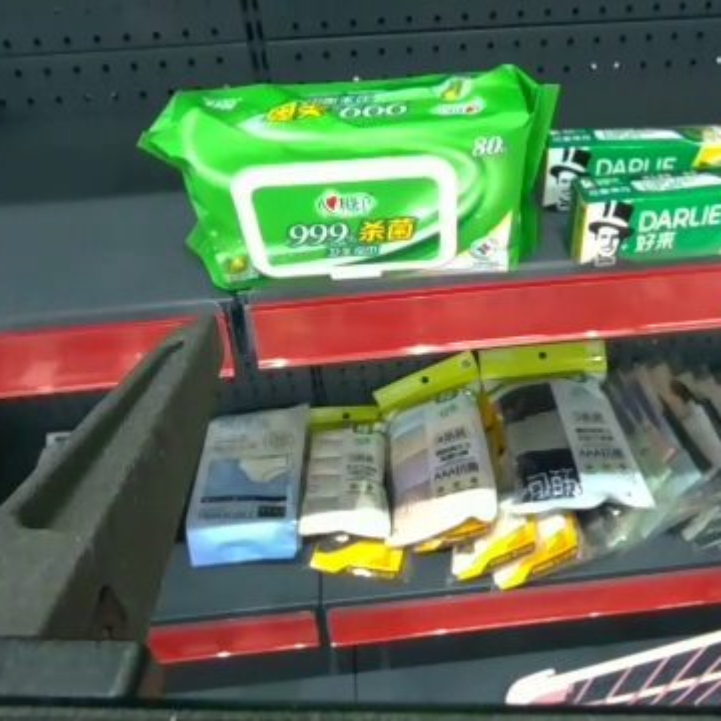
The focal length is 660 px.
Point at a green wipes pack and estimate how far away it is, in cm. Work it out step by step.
Position in the image: (357, 179)
Opposite edges: (345, 82), (360, 278)
Size in the image = sqrt((360 - 345)^2 + (278 - 82)^2) = 197 px
True size: about 11.2 cm
Distance = focal length * true size / size in the image = 660 * 11.2 / 197 = 37.5 cm
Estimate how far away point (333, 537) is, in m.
0.808
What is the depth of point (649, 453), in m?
0.946
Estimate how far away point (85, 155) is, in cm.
53.6
